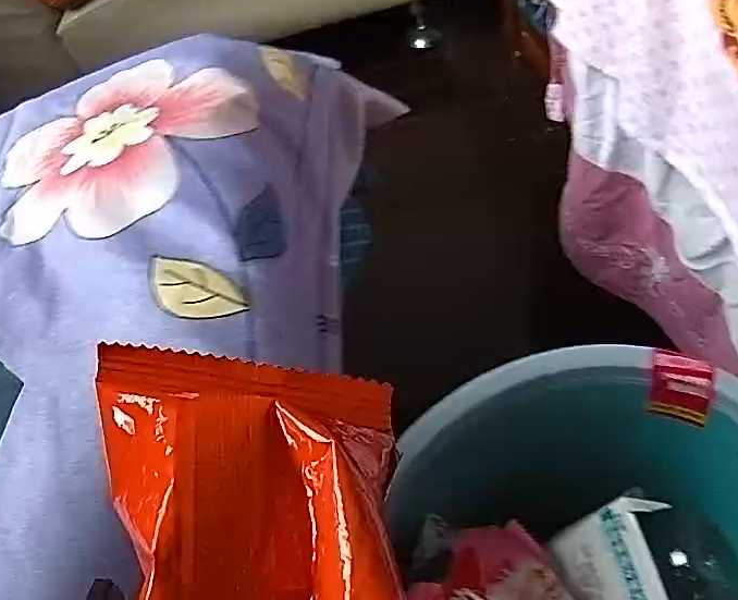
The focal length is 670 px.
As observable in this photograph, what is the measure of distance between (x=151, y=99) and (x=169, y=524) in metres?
0.330

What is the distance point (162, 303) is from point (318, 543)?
187 millimetres

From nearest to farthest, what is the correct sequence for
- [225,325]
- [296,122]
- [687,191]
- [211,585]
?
[211,585], [225,325], [296,122], [687,191]

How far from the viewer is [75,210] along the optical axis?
0.318m

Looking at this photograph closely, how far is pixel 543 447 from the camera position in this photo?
307mm

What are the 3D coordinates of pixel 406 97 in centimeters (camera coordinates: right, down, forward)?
(7.7, -36.5, 116.9)

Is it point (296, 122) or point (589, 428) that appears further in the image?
point (296, 122)

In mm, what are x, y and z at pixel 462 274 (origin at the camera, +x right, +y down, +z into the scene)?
(132, -37, 941)

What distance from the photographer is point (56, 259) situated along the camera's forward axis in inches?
12.03

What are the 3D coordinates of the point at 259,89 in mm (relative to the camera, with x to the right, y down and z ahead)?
(-59, -124, 376)

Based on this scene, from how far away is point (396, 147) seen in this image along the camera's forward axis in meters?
1.114

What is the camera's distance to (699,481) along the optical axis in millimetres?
301

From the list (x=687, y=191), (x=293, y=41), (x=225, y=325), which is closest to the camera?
(x=225, y=325)

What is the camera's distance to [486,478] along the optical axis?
30.6cm

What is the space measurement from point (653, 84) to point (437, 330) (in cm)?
54.6

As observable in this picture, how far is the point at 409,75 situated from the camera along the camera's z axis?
120.9 cm

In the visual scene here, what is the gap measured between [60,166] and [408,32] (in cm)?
102.2

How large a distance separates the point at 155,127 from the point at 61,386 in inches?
6.22

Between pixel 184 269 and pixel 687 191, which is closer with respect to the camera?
pixel 184 269

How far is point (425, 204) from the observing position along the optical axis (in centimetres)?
103.1

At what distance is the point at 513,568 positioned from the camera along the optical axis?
270 millimetres

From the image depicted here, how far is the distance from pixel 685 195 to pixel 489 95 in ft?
2.450

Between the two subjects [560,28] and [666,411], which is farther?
[560,28]
